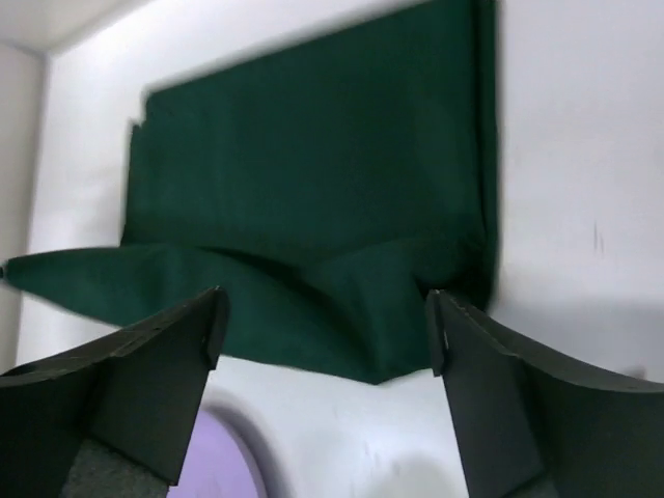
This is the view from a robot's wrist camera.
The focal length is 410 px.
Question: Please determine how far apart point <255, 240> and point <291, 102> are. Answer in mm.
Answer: approx. 138 mm

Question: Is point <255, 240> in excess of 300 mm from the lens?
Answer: yep

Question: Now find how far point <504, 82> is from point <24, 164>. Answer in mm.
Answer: approx. 830 mm

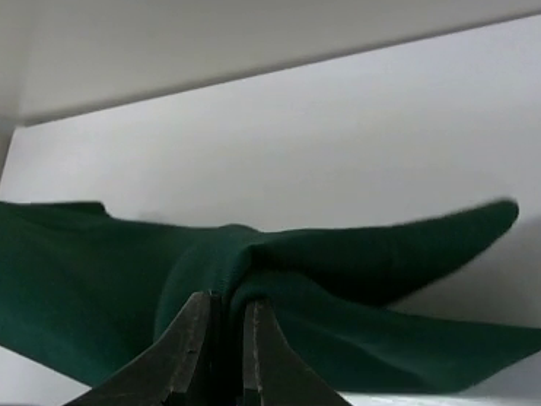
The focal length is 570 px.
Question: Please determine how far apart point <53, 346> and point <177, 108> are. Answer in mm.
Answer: approx. 471 mm

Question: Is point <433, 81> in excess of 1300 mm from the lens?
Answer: nope

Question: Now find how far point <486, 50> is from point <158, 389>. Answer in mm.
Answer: approx. 483 mm

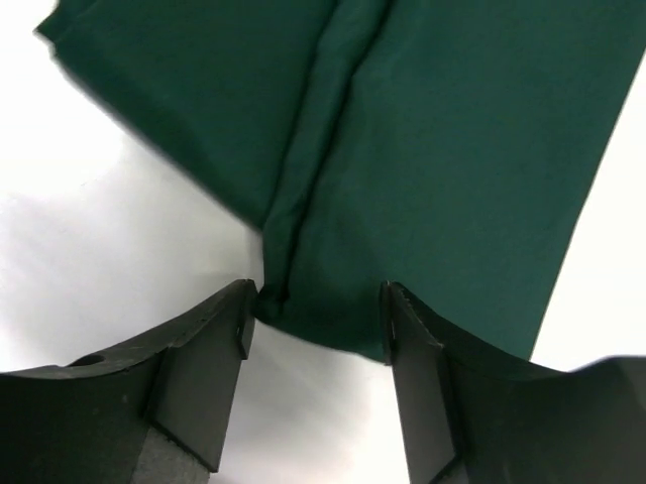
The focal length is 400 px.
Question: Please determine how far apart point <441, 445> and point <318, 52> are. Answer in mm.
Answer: approx. 147 mm

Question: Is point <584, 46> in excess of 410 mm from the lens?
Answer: nope

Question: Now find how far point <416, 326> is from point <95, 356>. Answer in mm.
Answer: approx. 71 mm

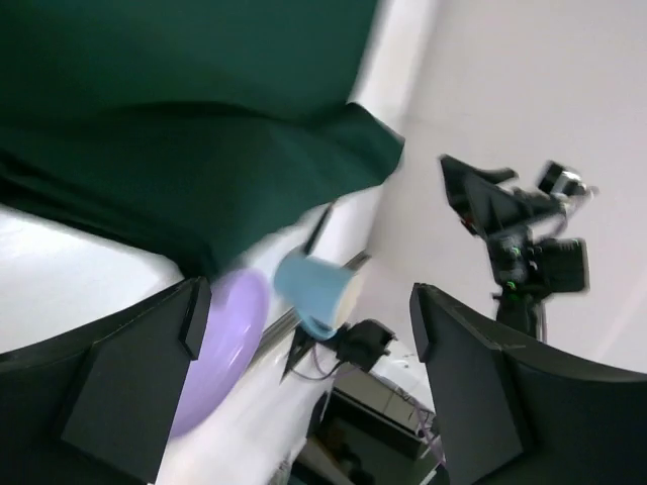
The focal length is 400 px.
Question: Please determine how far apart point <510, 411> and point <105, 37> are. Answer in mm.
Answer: approx. 258 mm

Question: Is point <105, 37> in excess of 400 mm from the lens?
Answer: nope

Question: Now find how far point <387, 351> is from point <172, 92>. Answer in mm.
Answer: approx. 569 mm

